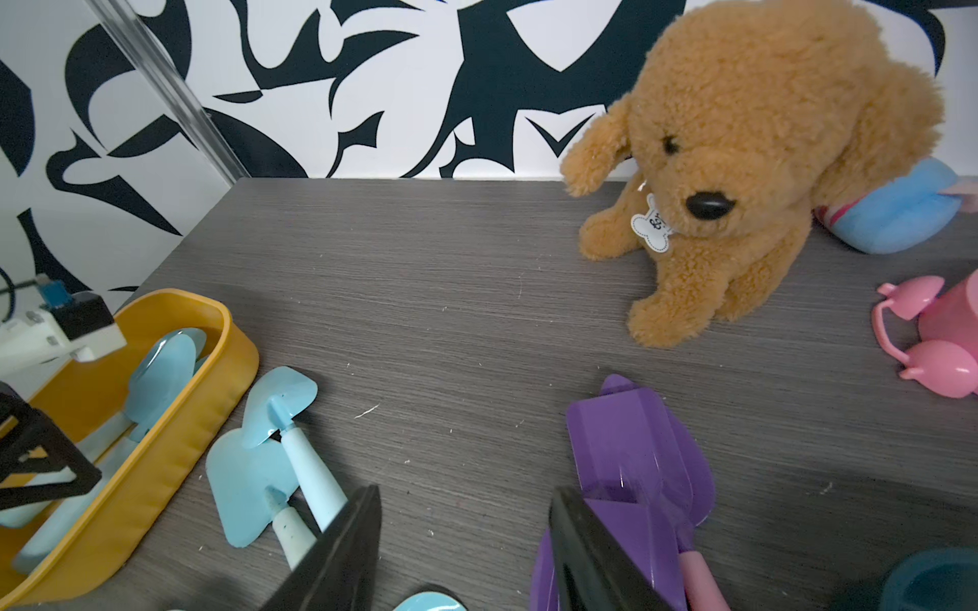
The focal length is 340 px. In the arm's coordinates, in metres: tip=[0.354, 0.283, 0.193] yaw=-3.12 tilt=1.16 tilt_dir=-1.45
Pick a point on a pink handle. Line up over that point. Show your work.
Pink handle: pixel (708, 592)
Where the gripper would land: (530, 565)
Error right in the image ≈ 0.100 m
Error up in the image ≈ -0.014 m
Image right, in the arm's axes = (cos(yaw), sin(yaw)) = (cos(-3.12), sin(-3.12)) = (-1.000, -0.022)
Image up, in the arm's axes = (-sin(yaw), cos(yaw)) = (0.022, -1.000)
Move = error right × image right + error up × image up = 0.100 × (-1.000, -0.022) + (-0.014) × (0.022, -1.000) = (-0.100, 0.012) m
Goal = tip + move = (0.354, 0.283) + (-0.100, 0.012) = (0.254, 0.295) m
Distance to move = √((-0.100)² + 0.012²) = 0.101 m
Already lined up (within 0.02 m)? 0.101 ≥ 0.02, so no
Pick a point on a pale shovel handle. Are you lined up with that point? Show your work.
Pale shovel handle: pixel (324, 495)
Where the gripper would land: (530, 565)
Error right in the image ≈ -0.148 m
Error up in the image ≈ 0.040 m
Image right, in the arm's axes = (cos(yaw), sin(yaw)) = (cos(-3.12), sin(-3.12)) = (-1.000, -0.022)
Image up, in the arm's axes = (-sin(yaw), cos(yaw)) = (0.022, -1.000)
Move = error right × image right + error up × image up = -0.148 × (-1.000, -0.022) + 0.040 × (0.022, -1.000) = (0.149, -0.037) m
Goal = tip + move = (0.354, 0.283) + (0.149, -0.037) = (0.503, 0.246) m
Distance to move = √(0.149² + (-0.037)²) = 0.154 m
Lined up (within 0.02 m)? 0.154 ≥ 0.02, so no
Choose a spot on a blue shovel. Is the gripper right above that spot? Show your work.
Blue shovel: pixel (283, 393)
Where the gripper would land: (530, 565)
Error right in the image ≈ -0.208 m
Error up in the image ≈ 0.121 m
Image right, in the arm's axes = (cos(yaw), sin(yaw)) = (cos(-3.12), sin(-3.12)) = (-1.000, -0.022)
Image up, in the arm's axes = (-sin(yaw), cos(yaw)) = (0.022, -1.000)
Move = error right × image right + error up × image up = -0.208 × (-1.000, -0.022) + 0.121 × (0.022, -1.000) = (0.211, -0.116) m
Goal = tip + move = (0.354, 0.283) + (0.211, -0.116) = (0.565, 0.167) m
Distance to move = √(0.211² + (-0.116)²) = 0.241 m
Lined up (within 0.02 m)? 0.241 ≥ 0.02, so no
